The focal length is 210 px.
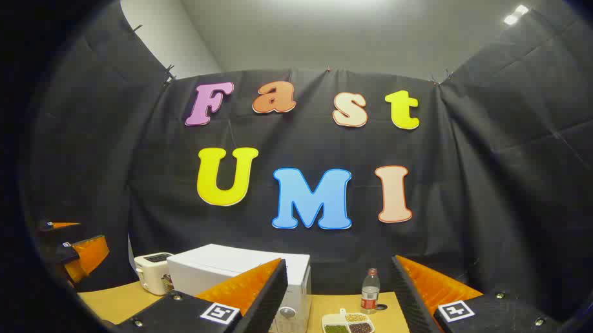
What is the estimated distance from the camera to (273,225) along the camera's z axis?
83.8cm

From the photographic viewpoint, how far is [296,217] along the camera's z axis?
2.767 ft

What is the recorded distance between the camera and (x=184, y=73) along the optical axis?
1.741 metres

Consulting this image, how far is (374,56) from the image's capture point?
74.12 inches

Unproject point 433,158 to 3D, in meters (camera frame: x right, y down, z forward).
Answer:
(0.647, -0.050, 0.825)

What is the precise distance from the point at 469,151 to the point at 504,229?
1.415 feet

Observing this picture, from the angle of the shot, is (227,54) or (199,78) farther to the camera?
(227,54)

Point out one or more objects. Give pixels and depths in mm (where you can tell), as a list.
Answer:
- bottle [370,291]: 518 mm
- toaster [153,273]
- divided dish [347,324]: 449 mm

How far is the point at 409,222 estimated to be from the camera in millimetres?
763

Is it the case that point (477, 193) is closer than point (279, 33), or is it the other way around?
point (477, 193)

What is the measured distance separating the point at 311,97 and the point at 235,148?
1.569 ft

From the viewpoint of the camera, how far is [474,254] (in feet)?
1.712

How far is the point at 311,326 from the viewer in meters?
0.461

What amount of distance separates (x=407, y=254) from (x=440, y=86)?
42.24 inches

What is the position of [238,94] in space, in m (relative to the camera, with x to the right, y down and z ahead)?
(-0.343, -0.453, 1.070)

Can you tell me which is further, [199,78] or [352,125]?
[199,78]

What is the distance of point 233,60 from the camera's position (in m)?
2.241

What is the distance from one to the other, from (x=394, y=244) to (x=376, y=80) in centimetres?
99.5
